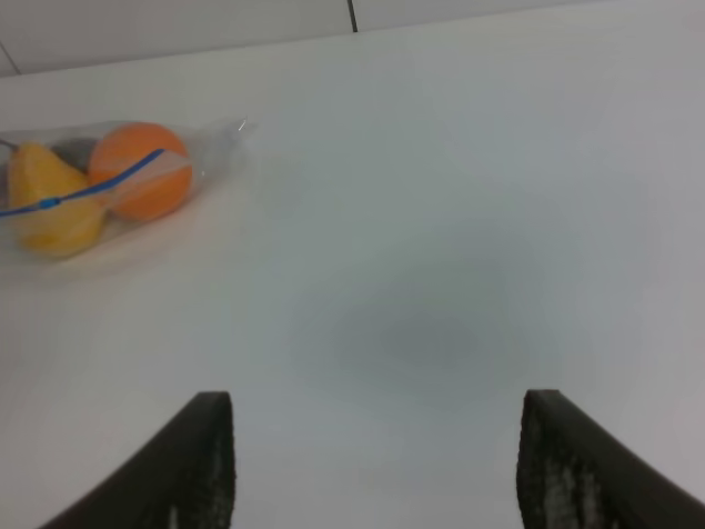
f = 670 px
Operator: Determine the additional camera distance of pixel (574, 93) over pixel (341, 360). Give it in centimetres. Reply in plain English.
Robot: Roughly 14.2 centimeters farther from the camera.
